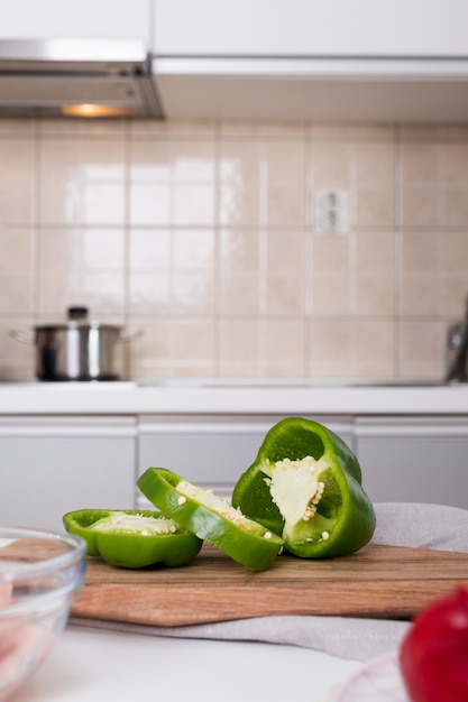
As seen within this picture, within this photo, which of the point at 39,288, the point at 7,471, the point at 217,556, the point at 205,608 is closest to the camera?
the point at 205,608

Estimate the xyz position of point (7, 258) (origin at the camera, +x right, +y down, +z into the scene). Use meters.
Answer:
(-0.67, -0.27, 2.43)

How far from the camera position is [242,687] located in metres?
0.42

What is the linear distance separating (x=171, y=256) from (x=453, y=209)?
0.85m

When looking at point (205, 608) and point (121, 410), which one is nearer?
point (205, 608)

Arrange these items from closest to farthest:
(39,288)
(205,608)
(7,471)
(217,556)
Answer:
(205,608) < (217,556) < (7,471) < (39,288)

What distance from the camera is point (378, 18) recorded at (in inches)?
80.6

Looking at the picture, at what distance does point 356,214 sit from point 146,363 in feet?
2.51

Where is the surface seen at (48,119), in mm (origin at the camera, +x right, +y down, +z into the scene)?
(-543, -680, 2430)

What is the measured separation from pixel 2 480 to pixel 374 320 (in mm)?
1188

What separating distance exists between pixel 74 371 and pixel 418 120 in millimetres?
1241

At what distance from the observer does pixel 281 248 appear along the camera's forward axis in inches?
96.3

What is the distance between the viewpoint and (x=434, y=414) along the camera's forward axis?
1.85 m

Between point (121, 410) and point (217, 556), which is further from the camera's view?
point (121, 410)

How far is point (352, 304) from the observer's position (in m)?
2.45

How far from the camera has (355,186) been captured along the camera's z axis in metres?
2.47

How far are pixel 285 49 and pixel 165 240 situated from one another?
0.67 meters

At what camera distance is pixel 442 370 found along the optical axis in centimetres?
245

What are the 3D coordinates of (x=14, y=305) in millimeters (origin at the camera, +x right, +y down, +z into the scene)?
(-644, -133, 2426)

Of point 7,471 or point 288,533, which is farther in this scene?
point 7,471

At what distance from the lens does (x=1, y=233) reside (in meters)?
2.43

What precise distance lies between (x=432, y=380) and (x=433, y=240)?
418 millimetres

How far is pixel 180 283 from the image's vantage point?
2.44 meters
